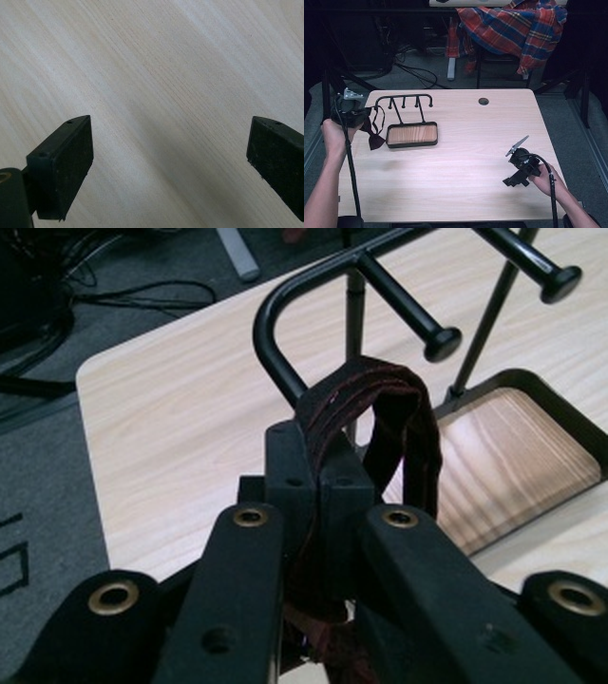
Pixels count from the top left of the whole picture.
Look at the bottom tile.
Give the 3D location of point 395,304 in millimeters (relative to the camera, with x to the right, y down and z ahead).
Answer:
(30, -49, 137)

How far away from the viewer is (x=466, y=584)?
0.204 ft

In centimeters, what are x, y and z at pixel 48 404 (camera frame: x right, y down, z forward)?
(-78.4, -16.1, 120.5)

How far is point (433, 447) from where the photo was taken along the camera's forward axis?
4.78 inches

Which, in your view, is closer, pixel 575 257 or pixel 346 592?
pixel 346 592

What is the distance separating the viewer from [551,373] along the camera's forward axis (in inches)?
13.38

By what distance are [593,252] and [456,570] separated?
1.505 ft

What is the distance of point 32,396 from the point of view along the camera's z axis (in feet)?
3.825

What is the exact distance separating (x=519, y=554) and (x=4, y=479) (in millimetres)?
1274

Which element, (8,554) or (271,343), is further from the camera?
(8,554)

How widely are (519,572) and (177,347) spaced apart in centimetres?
34.7

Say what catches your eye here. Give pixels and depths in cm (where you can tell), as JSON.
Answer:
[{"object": "thin strap", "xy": [390, 424]}, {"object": "black hook rack", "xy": [267, 329], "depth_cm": 13.9}]

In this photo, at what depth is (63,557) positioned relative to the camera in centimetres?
96.5

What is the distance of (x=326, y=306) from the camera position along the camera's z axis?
40.5cm

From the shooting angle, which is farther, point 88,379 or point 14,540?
point 14,540

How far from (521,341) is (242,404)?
9.53 inches

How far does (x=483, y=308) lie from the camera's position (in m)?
0.380

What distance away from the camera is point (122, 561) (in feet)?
0.999
